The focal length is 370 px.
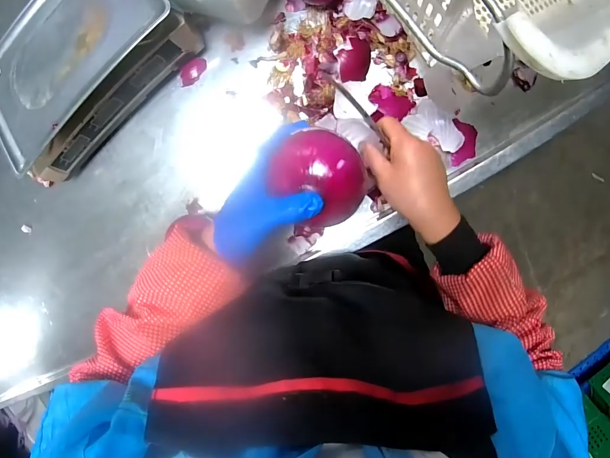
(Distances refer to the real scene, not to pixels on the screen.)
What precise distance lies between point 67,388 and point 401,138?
38.3cm

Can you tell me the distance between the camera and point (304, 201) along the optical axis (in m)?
0.294

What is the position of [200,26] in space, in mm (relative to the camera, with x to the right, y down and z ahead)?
(-143, -301, 464)

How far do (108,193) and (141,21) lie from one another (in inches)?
11.14

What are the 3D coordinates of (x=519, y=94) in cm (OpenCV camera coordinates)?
(32.2, -19.4, 44.5)

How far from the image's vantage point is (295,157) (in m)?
0.305

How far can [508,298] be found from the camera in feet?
0.979

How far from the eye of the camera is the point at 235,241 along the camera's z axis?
0.308 meters

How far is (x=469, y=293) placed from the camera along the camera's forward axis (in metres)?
0.319

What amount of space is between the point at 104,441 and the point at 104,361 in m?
0.147

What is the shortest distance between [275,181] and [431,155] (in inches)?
6.48

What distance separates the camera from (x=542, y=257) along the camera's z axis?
119.1 cm

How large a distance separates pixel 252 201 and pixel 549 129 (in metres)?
0.423

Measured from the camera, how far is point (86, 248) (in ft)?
1.804

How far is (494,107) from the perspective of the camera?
0.456m

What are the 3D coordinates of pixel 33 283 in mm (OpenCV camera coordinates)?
(-540, 111, 580)

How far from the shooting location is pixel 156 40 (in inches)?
15.68
